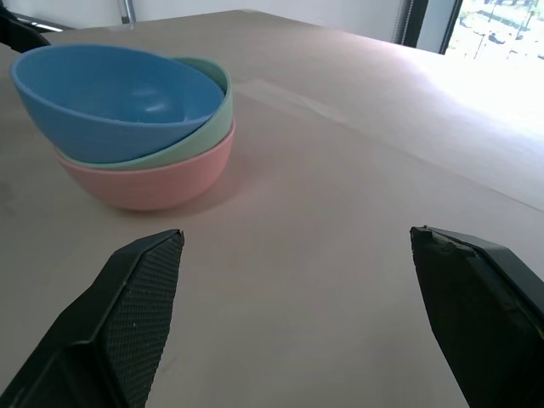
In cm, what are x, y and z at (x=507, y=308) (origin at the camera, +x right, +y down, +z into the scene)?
(4.4, 1.9, 6.1)

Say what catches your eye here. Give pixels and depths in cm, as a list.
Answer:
- pink bowl [157, 183]: 21.6 cm
- green bowl [204, 128]: 21.1 cm

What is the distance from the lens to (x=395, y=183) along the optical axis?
0.29 metres

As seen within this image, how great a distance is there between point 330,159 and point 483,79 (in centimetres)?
38.6

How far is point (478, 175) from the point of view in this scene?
303 mm

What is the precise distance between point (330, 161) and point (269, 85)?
20.6cm

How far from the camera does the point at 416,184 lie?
0.943 ft

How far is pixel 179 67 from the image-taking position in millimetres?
281

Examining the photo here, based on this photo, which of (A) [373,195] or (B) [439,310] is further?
(A) [373,195]

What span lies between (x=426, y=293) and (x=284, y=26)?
874 mm

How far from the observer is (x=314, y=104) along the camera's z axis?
1.370 ft

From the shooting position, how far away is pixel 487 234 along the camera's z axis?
24.1cm

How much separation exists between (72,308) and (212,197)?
0.20 meters

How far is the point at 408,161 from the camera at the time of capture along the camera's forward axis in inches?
12.45

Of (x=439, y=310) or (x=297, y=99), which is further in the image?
(x=297, y=99)

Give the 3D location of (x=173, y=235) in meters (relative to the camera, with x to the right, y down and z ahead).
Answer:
(-0.026, 0.009, 0.094)

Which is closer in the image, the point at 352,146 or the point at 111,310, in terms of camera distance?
the point at 111,310

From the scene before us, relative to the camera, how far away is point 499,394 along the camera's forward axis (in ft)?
0.20
